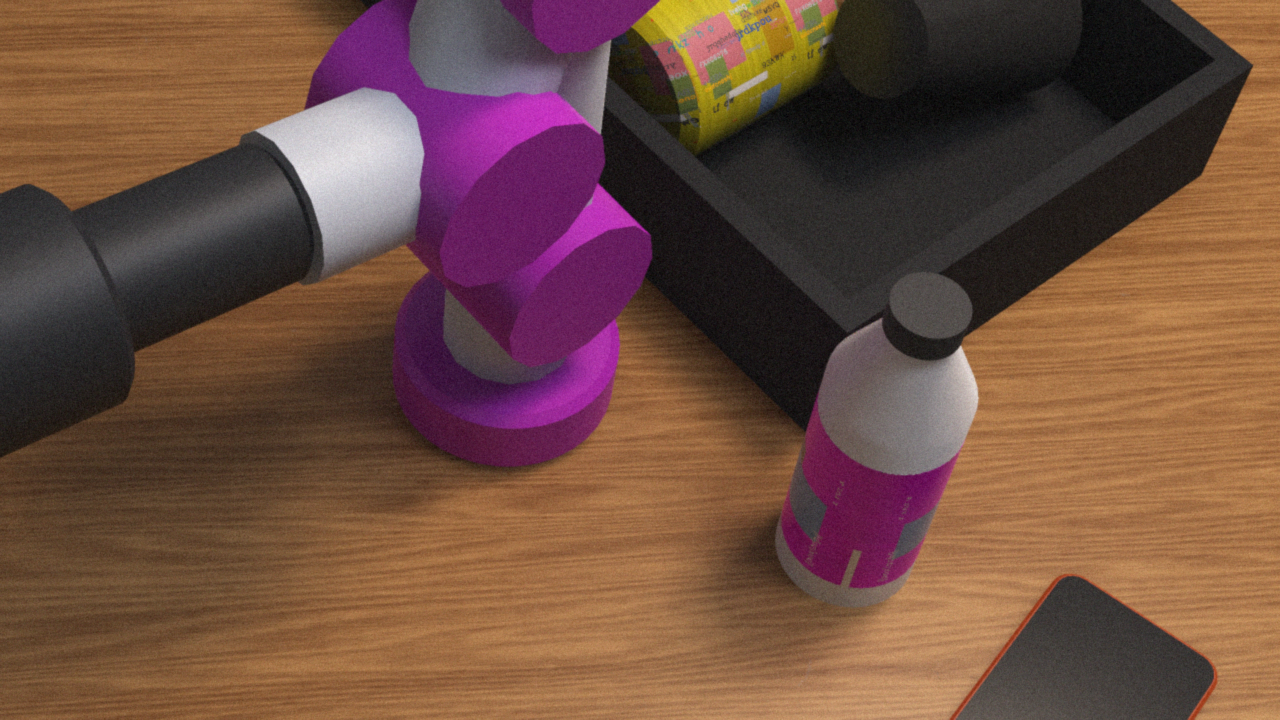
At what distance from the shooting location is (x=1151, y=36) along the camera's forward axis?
3.451 ft

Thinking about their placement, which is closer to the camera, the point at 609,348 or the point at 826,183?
the point at 609,348

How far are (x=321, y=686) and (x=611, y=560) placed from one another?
12.8cm

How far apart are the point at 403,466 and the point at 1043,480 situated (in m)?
0.271

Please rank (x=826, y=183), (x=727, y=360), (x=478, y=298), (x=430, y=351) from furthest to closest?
(x=826, y=183) > (x=727, y=360) > (x=430, y=351) > (x=478, y=298)

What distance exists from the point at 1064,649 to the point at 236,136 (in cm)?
43.1

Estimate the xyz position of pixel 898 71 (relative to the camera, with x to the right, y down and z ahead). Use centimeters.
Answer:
(11.4, -12.7, 100.3)

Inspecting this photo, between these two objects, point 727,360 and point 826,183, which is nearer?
point 727,360

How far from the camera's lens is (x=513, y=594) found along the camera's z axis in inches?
35.58

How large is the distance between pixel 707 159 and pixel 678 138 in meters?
0.051

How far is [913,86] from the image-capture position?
100.0cm

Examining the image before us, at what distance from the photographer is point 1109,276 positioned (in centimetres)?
104.3

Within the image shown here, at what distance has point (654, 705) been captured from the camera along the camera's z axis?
0.881m

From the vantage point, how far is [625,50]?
1002mm

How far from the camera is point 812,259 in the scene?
1.023m

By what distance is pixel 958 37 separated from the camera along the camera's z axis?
1.002 meters

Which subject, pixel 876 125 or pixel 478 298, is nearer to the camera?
pixel 478 298

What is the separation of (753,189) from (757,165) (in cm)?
1.5

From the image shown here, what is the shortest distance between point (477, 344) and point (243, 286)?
19.5 centimetres

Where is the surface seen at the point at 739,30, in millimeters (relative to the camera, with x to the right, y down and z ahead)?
(44, -144, 998)

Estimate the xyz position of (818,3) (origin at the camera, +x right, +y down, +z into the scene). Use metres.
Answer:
(0.080, -0.160, 1.020)

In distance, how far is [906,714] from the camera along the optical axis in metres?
0.892

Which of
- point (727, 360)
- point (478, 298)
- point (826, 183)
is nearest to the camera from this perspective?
point (478, 298)
